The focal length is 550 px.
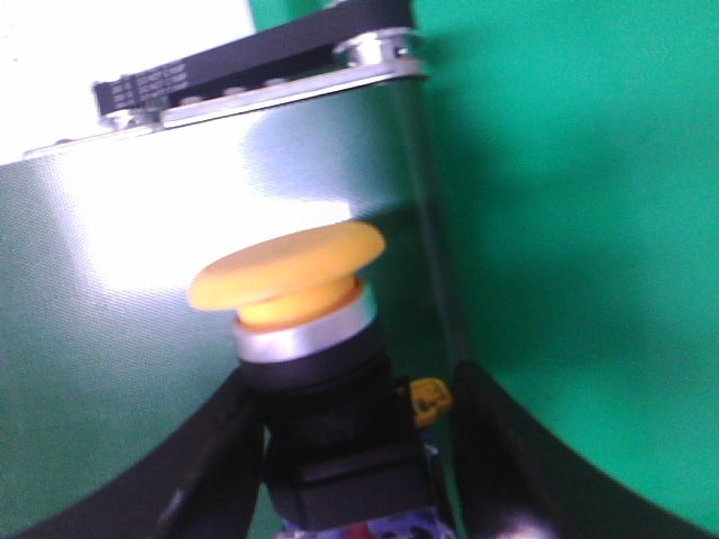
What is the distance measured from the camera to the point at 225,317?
170mm

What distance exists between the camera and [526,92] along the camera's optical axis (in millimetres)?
224

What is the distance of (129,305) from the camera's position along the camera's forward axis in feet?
0.570

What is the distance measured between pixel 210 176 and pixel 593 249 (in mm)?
153

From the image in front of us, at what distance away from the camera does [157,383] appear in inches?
6.91

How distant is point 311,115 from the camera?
0.534 ft

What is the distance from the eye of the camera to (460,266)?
230 mm

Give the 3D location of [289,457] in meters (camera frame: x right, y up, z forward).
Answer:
(-0.009, -0.029, 0.079)

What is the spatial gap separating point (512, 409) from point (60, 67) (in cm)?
24.0

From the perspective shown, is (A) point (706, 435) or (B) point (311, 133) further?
(A) point (706, 435)

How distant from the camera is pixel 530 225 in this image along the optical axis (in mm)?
227

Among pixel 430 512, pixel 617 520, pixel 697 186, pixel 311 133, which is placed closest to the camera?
pixel 617 520

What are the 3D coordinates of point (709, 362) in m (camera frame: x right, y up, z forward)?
(0.142, -0.042, 0.224)

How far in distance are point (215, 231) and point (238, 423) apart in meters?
0.091

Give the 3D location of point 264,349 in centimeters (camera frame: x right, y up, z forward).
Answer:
(-1.6, -1.7, 9.8)

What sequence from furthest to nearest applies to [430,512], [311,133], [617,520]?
[311,133], [430,512], [617,520]

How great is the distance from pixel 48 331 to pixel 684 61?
0.250 meters

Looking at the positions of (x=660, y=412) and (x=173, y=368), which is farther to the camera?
(x=660, y=412)

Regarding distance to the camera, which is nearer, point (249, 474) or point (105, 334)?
point (249, 474)

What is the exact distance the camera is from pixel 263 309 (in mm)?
101

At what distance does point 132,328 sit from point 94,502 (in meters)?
0.114

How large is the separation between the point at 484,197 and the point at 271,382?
0.155 meters

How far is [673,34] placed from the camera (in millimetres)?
217
